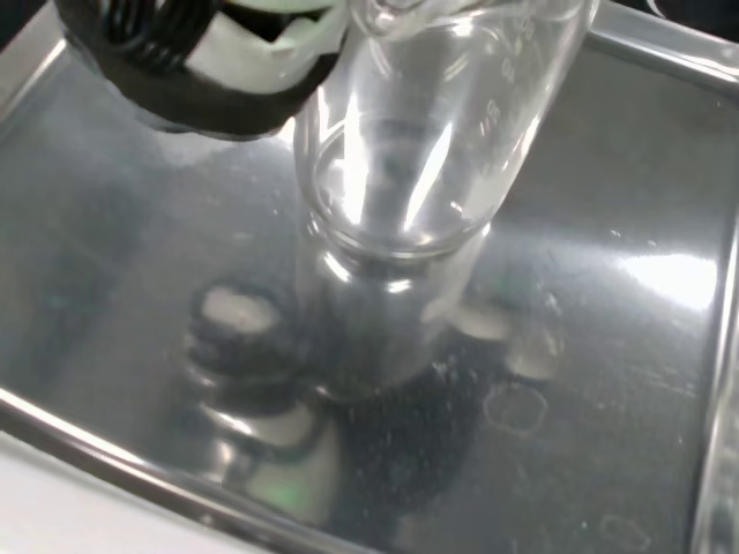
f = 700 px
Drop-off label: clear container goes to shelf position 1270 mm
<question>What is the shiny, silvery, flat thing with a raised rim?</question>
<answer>A metal tray</answer>
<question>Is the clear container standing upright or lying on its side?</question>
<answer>Upright</answer>
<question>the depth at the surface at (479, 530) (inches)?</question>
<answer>roughly 5.4 inches</answer>
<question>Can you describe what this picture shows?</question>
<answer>A clear, graduated container stands on a shiny metal tray, with part of a black and pale green gripper at the top left.</answer>
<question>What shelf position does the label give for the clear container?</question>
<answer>1270 mm</answer>
